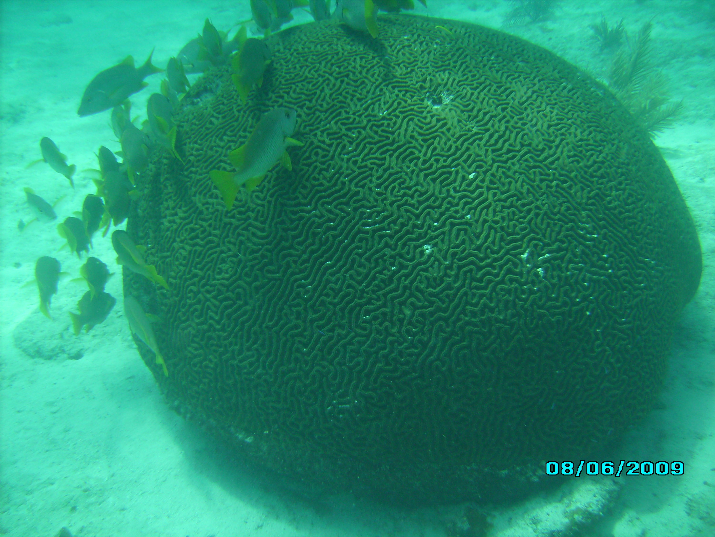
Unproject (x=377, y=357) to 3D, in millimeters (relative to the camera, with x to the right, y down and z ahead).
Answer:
(141, 638, 2482)

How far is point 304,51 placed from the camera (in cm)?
326

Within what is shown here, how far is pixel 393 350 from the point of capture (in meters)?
2.46

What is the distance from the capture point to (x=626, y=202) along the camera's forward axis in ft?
9.32

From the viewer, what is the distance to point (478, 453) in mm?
2533

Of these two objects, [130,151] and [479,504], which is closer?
[479,504]

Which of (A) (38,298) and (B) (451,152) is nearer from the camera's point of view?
(B) (451,152)

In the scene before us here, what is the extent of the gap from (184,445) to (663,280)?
4.62 metres

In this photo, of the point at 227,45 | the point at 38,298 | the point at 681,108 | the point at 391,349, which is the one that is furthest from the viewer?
the point at 681,108

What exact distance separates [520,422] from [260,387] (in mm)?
1954

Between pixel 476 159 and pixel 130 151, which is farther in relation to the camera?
pixel 130 151

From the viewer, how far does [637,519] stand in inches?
103

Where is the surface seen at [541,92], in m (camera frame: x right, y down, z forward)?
(1.65, -1.57, 3.09)

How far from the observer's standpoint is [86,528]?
3025 millimetres

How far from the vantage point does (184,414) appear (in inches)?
128

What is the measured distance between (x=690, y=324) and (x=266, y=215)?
13.9 feet

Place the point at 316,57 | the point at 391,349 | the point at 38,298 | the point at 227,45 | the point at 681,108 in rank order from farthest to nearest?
the point at 681,108, the point at 38,298, the point at 227,45, the point at 316,57, the point at 391,349

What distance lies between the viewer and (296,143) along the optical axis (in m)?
2.48

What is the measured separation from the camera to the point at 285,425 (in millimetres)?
2688

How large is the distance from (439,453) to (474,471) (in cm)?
35

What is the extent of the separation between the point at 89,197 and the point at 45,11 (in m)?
19.6

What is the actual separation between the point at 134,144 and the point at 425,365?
342 centimetres

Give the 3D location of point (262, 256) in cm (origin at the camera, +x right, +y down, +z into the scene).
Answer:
(-75, -9, 273)
